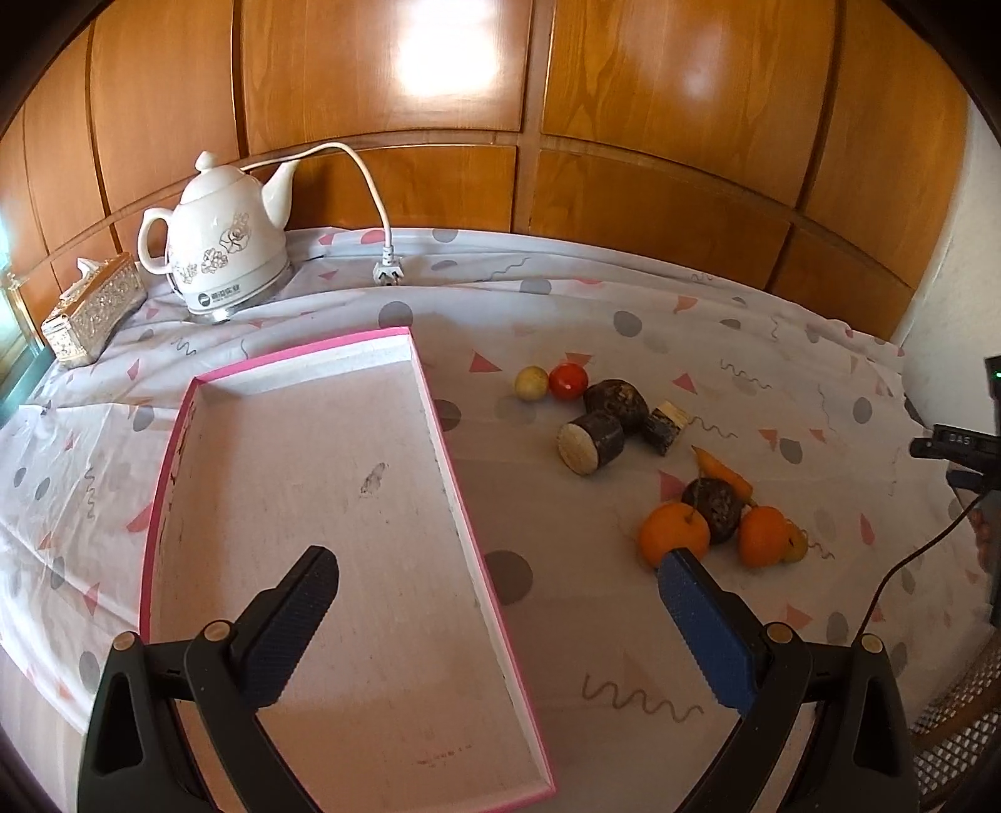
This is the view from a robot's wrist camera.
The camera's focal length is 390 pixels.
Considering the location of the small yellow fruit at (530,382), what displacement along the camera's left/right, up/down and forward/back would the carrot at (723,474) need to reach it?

13.4 cm to the left, 6.4 cm up and 3.2 cm forward

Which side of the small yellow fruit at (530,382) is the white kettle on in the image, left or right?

Left

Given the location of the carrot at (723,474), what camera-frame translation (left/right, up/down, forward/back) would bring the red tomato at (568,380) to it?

10.7 cm to the right, 6.7 cm down and 3.7 cm back

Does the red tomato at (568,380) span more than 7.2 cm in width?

No

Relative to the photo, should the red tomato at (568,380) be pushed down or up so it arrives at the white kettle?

Up

